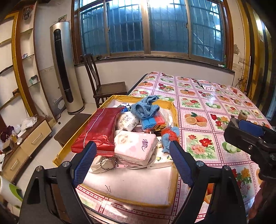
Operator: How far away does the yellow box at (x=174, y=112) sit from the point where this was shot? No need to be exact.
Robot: 0.3m or so.
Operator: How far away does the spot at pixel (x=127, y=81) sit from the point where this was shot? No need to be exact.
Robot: 1.6m or so.
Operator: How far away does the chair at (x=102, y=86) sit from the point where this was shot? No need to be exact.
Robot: 1.5m or so.
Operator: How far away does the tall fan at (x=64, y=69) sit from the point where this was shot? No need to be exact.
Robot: 1.4m or so.
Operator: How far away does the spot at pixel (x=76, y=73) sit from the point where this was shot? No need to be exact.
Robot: 1.8m or so.
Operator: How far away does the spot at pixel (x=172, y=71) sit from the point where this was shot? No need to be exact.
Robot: 1.3m or so.
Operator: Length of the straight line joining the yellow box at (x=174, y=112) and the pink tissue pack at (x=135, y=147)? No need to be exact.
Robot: They're about 0.2m apart.
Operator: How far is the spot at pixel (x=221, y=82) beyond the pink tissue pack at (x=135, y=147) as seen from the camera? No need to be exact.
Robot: Around 1.0m, I think.
